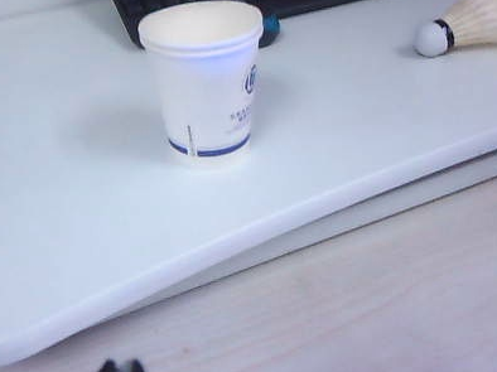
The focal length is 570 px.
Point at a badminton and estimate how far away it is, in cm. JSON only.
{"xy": [479, 15], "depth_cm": 45.7}
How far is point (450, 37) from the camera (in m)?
0.459
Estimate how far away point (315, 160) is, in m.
0.369
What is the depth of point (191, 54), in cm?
31.4
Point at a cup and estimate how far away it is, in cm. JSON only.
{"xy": [203, 82], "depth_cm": 32.5}
